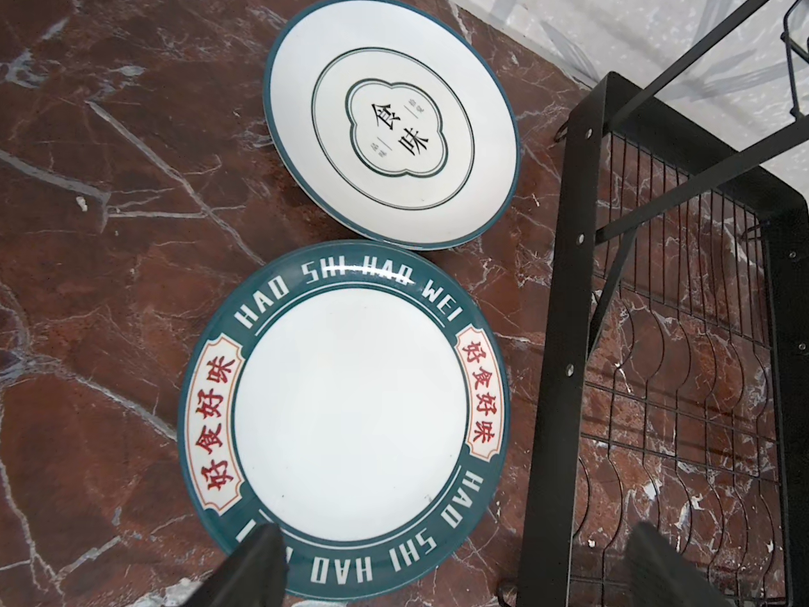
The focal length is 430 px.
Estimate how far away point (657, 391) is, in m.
0.401
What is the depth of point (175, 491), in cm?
23.4
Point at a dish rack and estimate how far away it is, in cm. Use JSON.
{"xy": [683, 326], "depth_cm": 43.7}
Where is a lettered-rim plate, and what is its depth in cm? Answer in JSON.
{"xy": [338, 568], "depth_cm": 24.2}
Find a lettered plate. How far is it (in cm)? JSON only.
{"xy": [346, 411], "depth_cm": 27.5}
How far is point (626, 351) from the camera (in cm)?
39.8
